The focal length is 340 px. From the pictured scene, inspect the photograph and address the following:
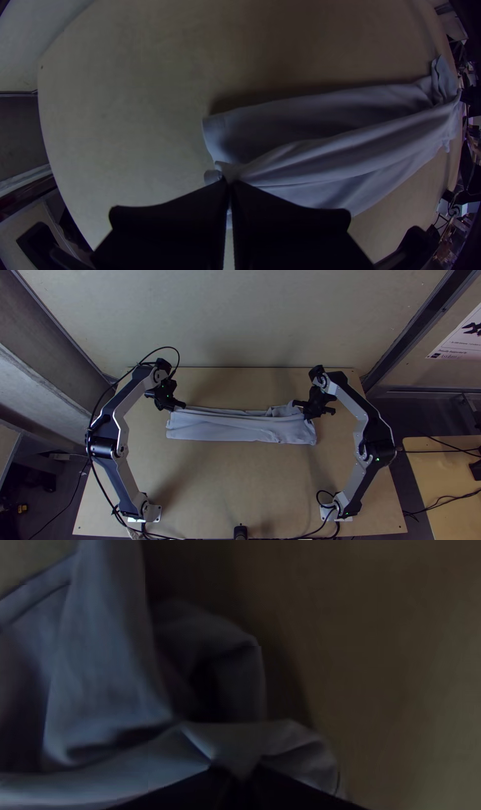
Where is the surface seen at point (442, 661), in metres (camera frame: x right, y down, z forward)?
(0.094, -0.007, 0.137)

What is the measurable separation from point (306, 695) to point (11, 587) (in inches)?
6.27

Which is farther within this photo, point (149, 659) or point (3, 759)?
point (3, 759)

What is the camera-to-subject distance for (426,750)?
14.9 cm

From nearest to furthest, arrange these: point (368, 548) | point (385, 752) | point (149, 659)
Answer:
1. point (149, 659)
2. point (368, 548)
3. point (385, 752)

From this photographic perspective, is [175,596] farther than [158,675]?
Yes

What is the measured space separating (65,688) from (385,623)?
0.435 feet

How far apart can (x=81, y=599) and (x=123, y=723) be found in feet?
0.15

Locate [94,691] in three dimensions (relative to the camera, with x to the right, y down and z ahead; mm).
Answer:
(-52, 6, 112)

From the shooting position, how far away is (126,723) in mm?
114

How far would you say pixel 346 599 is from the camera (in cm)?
13.5

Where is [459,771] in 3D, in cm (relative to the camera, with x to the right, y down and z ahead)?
(11.9, 5.2, 15.1)

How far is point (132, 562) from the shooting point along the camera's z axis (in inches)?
4.03

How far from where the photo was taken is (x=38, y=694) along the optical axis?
13.9 centimetres

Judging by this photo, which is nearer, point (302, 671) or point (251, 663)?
point (251, 663)

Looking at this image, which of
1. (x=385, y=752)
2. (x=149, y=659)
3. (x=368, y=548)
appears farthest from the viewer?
(x=385, y=752)

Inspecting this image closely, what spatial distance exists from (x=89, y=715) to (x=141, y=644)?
0.04m

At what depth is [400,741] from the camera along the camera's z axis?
0.489 ft

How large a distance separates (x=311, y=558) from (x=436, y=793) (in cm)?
14.0

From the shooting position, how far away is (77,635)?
0.356ft

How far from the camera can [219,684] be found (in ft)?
0.41

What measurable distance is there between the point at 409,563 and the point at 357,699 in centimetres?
6.6

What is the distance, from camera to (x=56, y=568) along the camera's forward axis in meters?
0.14
